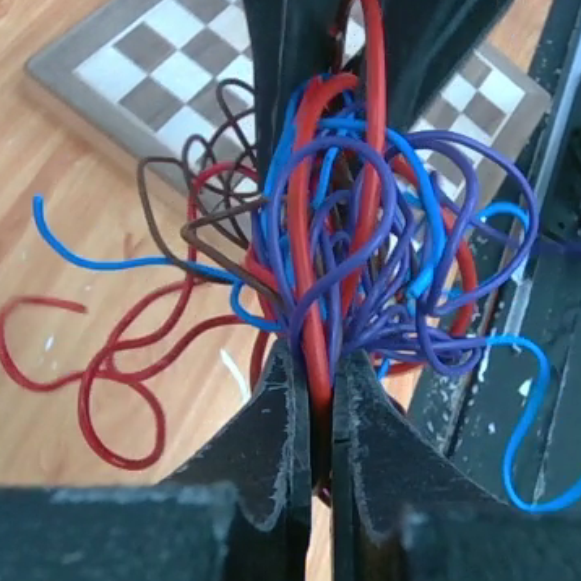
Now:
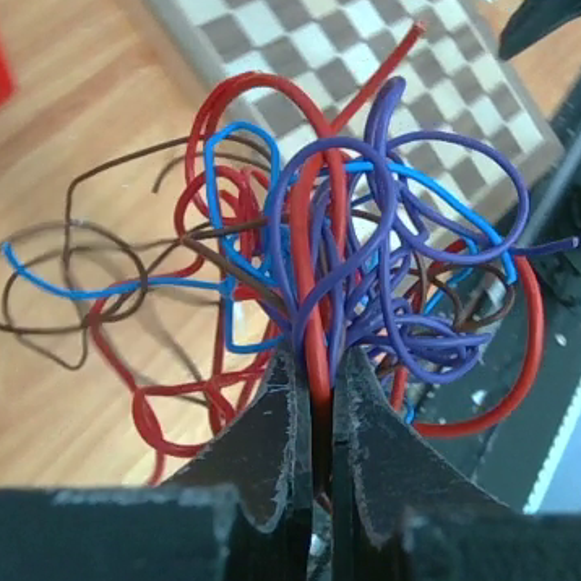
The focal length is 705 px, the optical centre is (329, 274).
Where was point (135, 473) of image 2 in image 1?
hidden
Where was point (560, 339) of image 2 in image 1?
out of view
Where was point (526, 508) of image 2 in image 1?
out of view
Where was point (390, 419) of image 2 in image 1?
on the gripper
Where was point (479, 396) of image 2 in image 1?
[527, 387]
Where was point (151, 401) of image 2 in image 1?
hidden
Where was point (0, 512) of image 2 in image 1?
on the gripper
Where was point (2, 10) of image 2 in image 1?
out of view
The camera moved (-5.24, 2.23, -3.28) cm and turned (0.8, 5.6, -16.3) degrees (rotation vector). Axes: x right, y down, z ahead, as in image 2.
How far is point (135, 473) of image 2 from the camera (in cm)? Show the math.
Same point in image 1: hidden, so can't triangulate
Estimated depth ≈ 38.8 cm
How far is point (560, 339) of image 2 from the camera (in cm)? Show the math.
Same point in image 1: out of view, so can't triangulate
Estimated depth ≈ 59.4 cm
